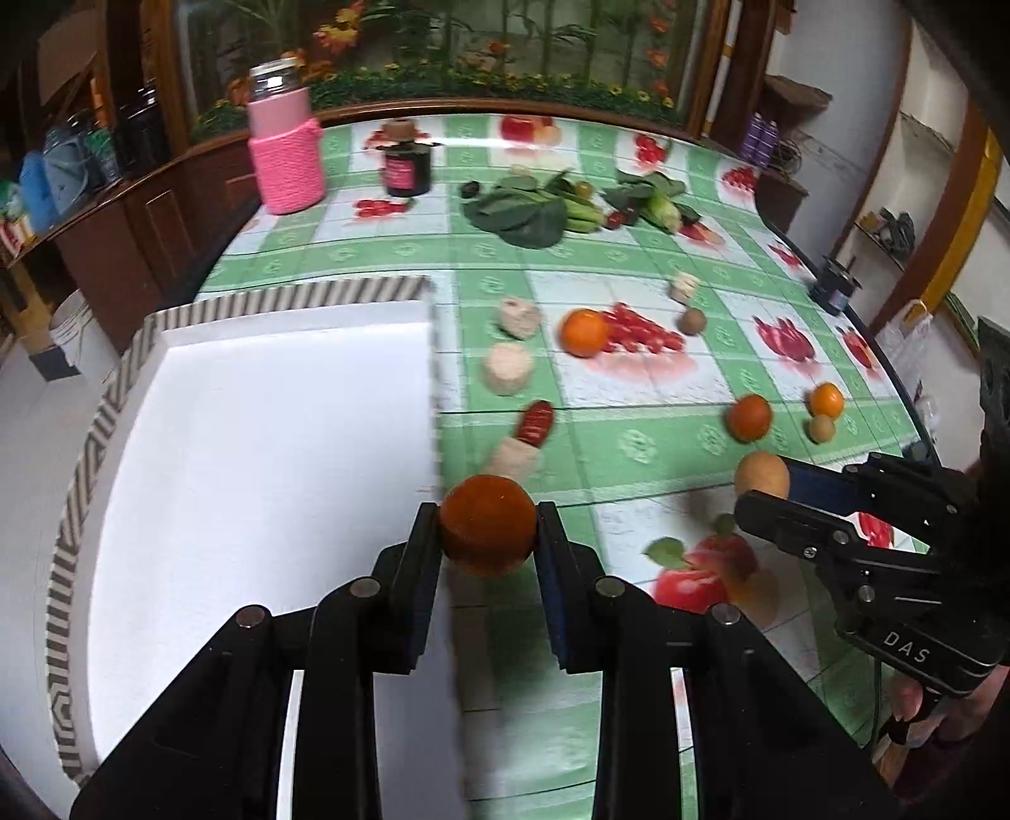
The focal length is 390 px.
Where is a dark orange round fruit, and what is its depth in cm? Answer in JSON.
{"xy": [485, 516], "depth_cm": 10.5}
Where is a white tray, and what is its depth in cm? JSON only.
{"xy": [264, 451], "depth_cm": 19.0}
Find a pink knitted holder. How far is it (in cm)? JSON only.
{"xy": [285, 161], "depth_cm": 30.4}
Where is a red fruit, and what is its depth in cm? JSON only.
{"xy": [692, 590], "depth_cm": 16.2}
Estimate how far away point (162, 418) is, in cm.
19.4
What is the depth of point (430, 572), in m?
0.094
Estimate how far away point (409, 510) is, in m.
0.179
